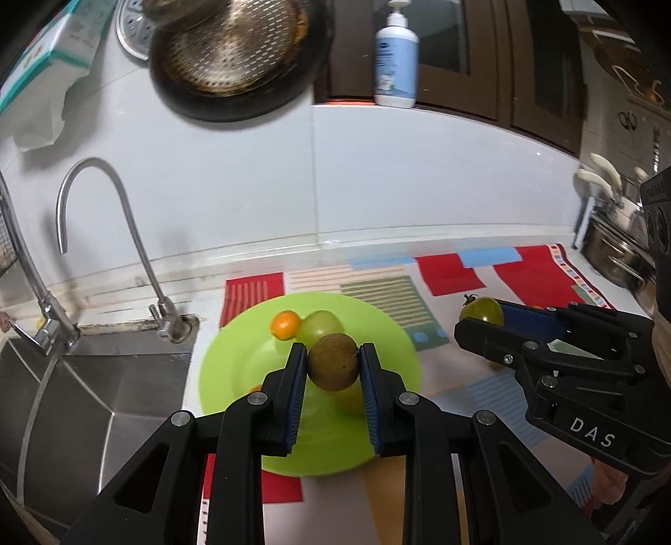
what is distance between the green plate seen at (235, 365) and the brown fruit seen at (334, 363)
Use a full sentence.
The distance from the green plate seen at (235, 365) to the brown fruit seen at (334, 363) is 18.2 cm.
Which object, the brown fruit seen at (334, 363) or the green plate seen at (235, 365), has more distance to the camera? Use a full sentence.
Between the green plate seen at (235, 365) and the brown fruit seen at (334, 363), the one that lies farther from the camera is the green plate.
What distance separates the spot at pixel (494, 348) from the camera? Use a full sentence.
The spot at pixel (494, 348) sits 10.7 cm from the camera.
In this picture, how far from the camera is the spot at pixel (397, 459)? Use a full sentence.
The depth of the spot at pixel (397, 459) is 17.6 cm.
